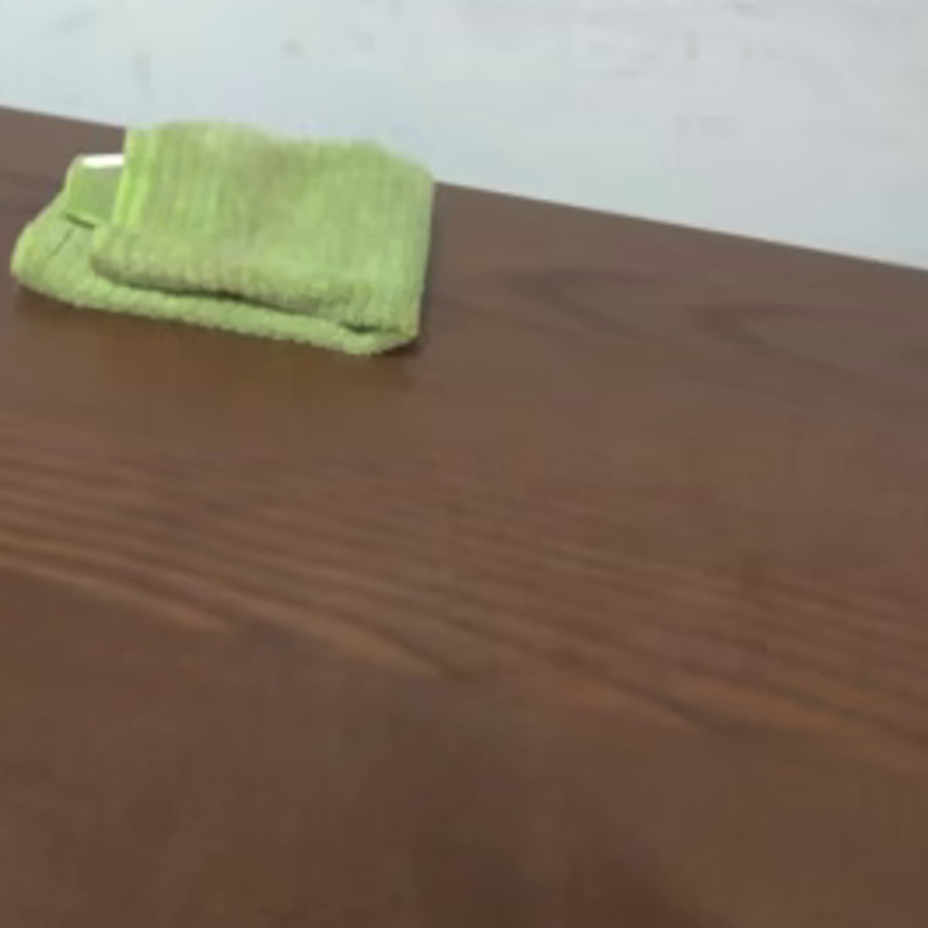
**From the camera, how far is the cloth? Reply in plain English.**
Relative to the camera, the cloth sits at a depth of 0.483 m.

**how long is the cloth
Reply in plain English.**
Along its longest axis, the cloth measures 0.163 m.

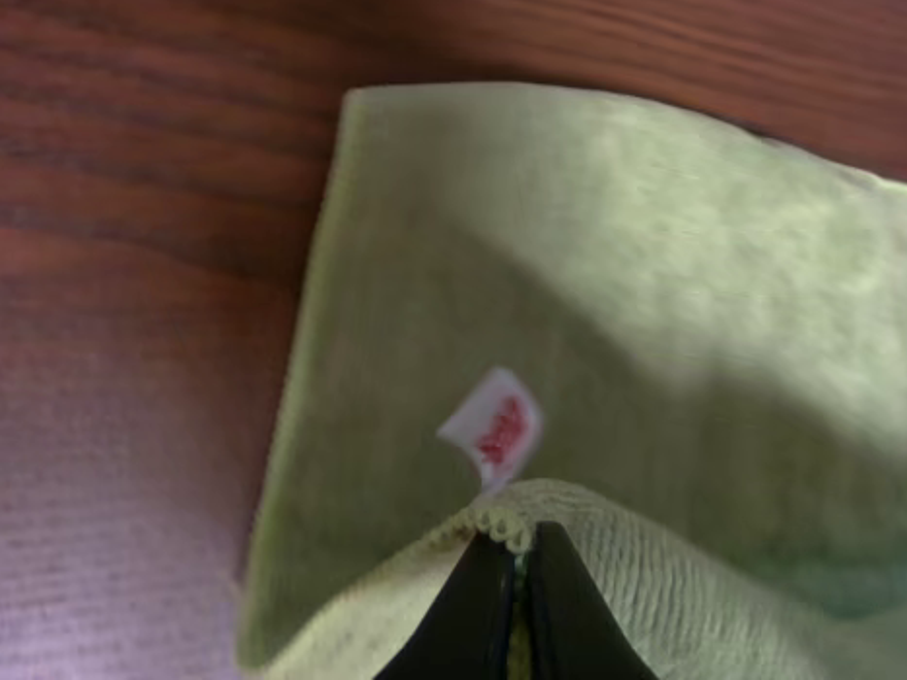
**From the camera, how far is the cloth at pixel (770,317)? Reply in plain English.**
Relative to the camera, the cloth at pixel (770,317) sits at a depth of 0.224 m.

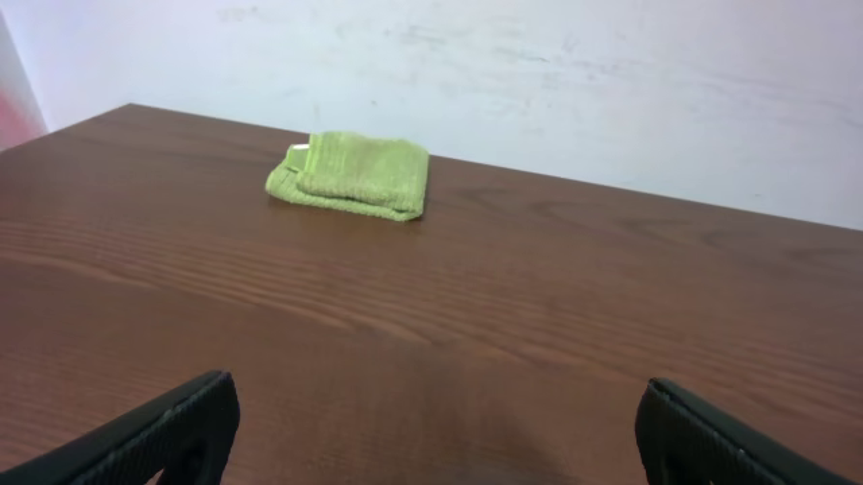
**From the camera, how far is the cloth? Reply in plain English.**
Relative to the camera, the cloth sits at a depth of 0.482 m.

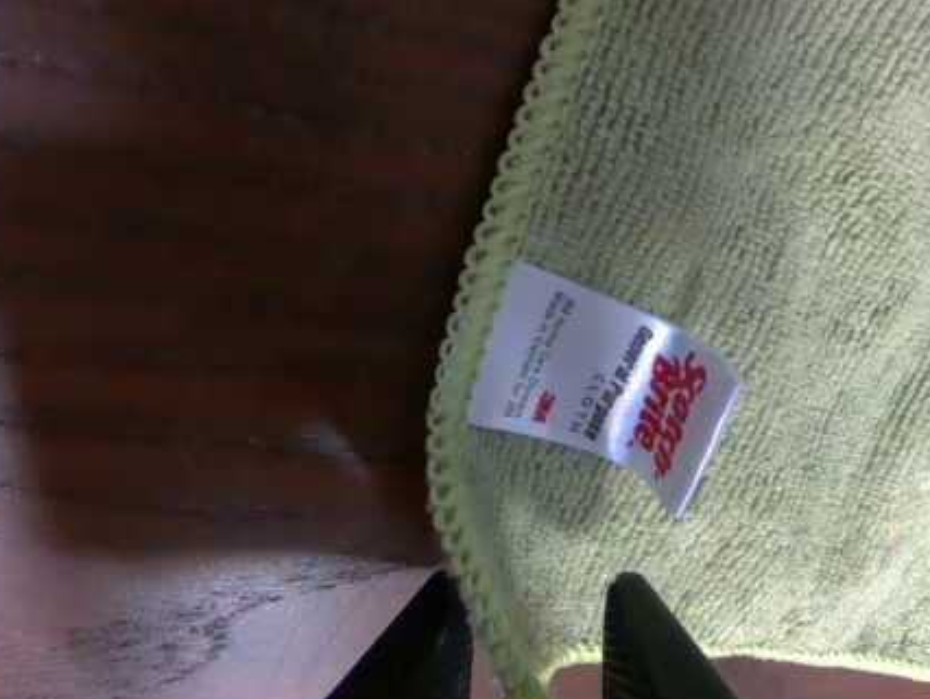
**From the camera, how far is the white tag? Reply in plain English.**
Relative to the camera, the white tag sits at a depth of 0.099 m.

